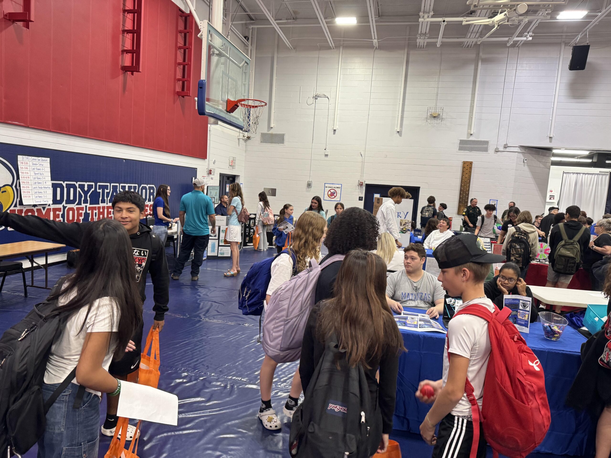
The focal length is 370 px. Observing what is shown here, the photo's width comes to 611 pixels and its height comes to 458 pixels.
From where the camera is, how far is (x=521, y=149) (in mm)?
11055

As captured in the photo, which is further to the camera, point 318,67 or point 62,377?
point 318,67

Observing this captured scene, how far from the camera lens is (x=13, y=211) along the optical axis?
510 centimetres

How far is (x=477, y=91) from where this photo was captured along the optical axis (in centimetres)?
1109

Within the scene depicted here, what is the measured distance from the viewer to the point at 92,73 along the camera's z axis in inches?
246

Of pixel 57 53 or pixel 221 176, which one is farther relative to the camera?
pixel 221 176

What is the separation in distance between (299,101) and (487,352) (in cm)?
1178

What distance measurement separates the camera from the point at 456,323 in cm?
142

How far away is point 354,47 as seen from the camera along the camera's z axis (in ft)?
38.5

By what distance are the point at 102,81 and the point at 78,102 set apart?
685 millimetres

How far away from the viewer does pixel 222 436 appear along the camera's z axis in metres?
2.39

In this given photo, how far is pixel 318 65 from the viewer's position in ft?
39.4

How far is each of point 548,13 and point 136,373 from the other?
11156 millimetres

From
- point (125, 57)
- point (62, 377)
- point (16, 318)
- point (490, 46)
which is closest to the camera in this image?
point (62, 377)

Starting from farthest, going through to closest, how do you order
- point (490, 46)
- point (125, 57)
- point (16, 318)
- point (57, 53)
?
1. point (490, 46)
2. point (125, 57)
3. point (57, 53)
4. point (16, 318)

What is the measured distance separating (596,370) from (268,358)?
6.02 feet

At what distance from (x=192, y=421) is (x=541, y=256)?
6.40m

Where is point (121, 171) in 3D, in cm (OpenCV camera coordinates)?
(-359, -113, 725)

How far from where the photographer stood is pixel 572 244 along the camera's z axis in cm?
524

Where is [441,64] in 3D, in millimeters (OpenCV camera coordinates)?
(4117, -4986, 11266)

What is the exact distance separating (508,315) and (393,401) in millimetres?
579

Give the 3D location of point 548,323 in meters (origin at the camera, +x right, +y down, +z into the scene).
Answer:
(1.59, 0.62, 2.43)

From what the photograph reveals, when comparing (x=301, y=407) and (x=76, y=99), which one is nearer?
(x=301, y=407)
